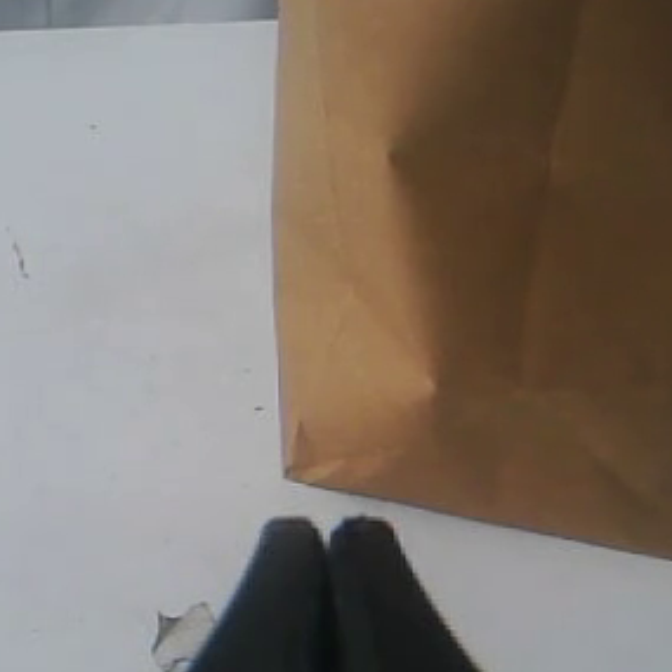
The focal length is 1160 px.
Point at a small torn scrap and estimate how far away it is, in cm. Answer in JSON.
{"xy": [182, 635], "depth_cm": 31.9}
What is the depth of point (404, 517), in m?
0.367
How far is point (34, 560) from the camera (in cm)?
34.0
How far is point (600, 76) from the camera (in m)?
0.274
